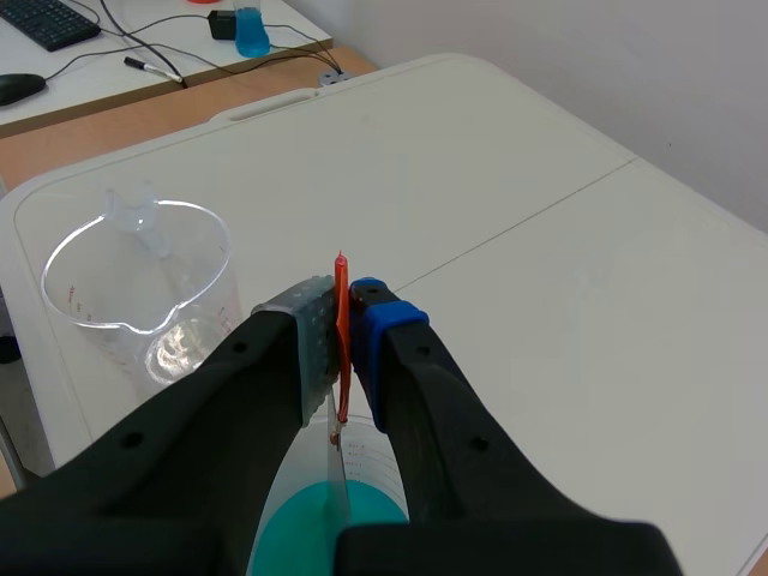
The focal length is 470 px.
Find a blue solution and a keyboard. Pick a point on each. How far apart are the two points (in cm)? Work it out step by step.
Blue solution: pixel (252, 41), depth ~ 93.9 cm
Keyboard: pixel (49, 23), depth ~ 94.6 cm
Difference in the image plane ~ 42.0 cm
Depth difference = 94.6 - 93.9 = 0.7 cm
Distance = sqrt(difference in the image plane**2 + depth difference**2) = sqrt(42.0**2 + 0.7**2) = 42.0 cm
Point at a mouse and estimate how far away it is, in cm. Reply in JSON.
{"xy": [22, 90], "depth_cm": 80.4}
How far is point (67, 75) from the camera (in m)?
0.861
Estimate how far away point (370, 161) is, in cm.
44.7
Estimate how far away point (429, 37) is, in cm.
81.5
